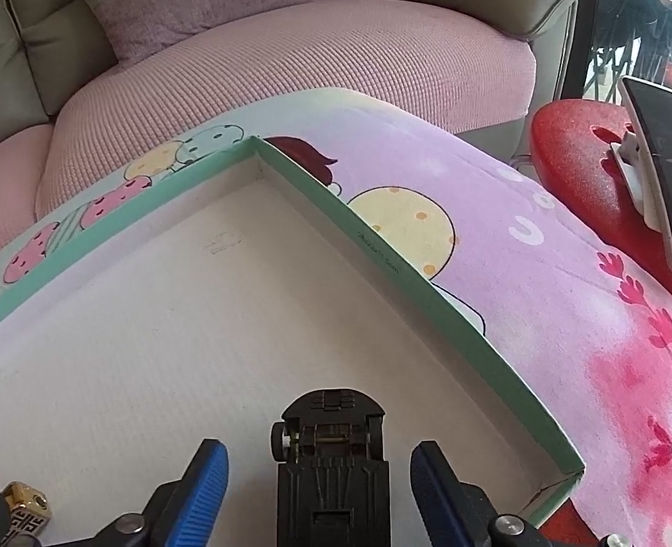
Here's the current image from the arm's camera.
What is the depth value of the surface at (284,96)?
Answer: 34.7 centimeters
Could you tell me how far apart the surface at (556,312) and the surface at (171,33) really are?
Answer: 74.8 centimeters
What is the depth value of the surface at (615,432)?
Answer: 12.1 centimeters
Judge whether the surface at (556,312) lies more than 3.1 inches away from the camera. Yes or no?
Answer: yes
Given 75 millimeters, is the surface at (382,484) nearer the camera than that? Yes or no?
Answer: no
